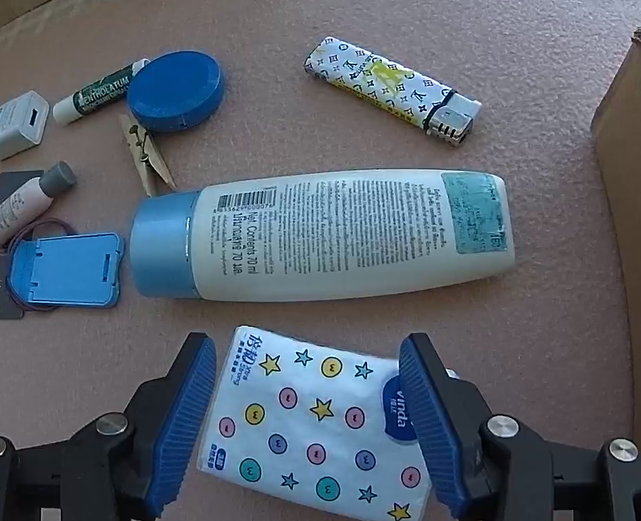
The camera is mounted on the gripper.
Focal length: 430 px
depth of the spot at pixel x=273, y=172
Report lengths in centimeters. Somewhere near 18.5 cm.
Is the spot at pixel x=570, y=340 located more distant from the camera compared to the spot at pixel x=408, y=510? yes
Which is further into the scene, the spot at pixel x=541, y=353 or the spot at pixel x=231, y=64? I'd go with the spot at pixel x=231, y=64.
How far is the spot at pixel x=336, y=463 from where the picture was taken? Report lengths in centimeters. It's roughly 12.1 cm from the lens.
